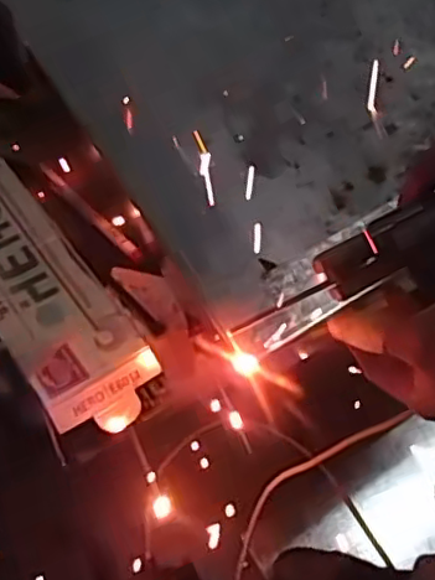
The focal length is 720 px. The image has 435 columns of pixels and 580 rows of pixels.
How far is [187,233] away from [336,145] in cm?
16.5

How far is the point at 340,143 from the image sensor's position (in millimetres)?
645

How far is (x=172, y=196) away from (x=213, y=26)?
0.716 ft

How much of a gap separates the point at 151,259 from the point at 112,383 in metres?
0.128

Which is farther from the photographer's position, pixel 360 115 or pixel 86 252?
pixel 360 115

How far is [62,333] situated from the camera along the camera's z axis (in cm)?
51.2

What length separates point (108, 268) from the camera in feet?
1.921

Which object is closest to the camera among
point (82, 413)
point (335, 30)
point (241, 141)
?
point (82, 413)

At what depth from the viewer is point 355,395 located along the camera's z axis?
2.502ft

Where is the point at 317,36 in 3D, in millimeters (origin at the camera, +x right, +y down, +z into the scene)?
(103, -259, 704)

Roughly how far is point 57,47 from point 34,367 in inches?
12.84

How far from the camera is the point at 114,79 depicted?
65.8cm

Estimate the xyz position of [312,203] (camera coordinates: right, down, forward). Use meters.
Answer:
(0.082, -0.075, 0.610)

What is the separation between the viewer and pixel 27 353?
1.628 ft

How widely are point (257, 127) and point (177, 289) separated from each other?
0.176 m

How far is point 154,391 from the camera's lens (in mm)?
517

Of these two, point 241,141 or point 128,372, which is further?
point 241,141

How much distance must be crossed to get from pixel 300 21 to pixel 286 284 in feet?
1.122

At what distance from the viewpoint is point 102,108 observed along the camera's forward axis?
63.2cm

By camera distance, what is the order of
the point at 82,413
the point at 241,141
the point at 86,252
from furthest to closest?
the point at 241,141
the point at 86,252
the point at 82,413

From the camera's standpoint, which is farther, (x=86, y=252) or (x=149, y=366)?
(x=86, y=252)

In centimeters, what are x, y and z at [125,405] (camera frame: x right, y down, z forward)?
(-6.1, 7.5, 49.7)

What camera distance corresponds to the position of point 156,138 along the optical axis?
628 millimetres
